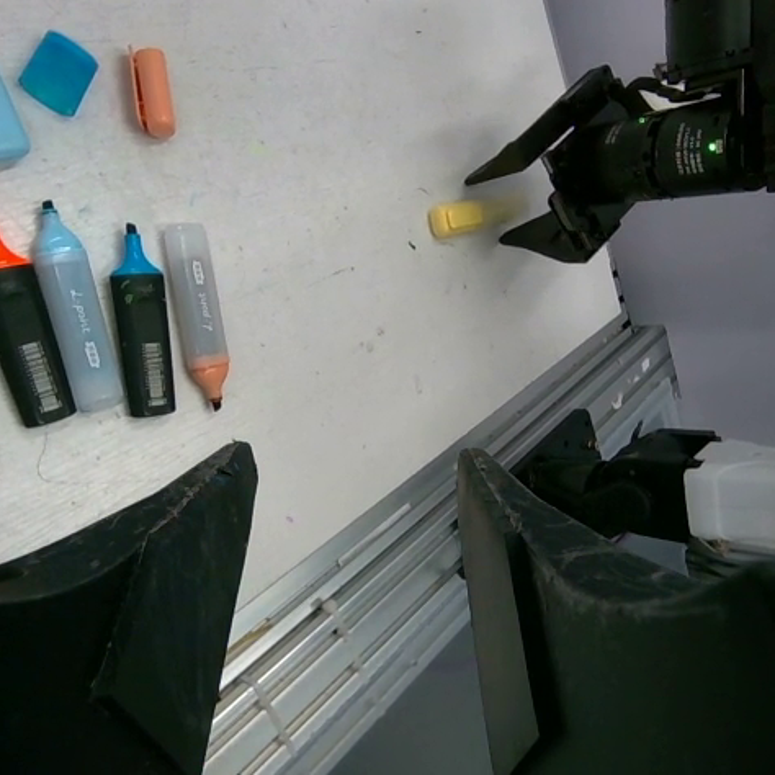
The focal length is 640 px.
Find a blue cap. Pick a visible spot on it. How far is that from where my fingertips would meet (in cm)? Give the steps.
Where the fingertips would meet: at (353, 461), depth ≈ 14.9 cm
Blue cap: at (59, 71), depth ≈ 30.5 cm
Forward = object depth − fingertip depth = 30.5 − 14.9 = 15.6 cm
Right of the fingertips ≈ -14.7 cm
Down from the fingertips ≈ -16.9 cm
Straight-line distance = √(forward² + right² + down²) = √(15.6² + (-14.7)² + (-16.9)²) = 27.3 cm
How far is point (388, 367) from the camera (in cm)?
45.7
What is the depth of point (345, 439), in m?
0.430
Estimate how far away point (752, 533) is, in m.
0.412
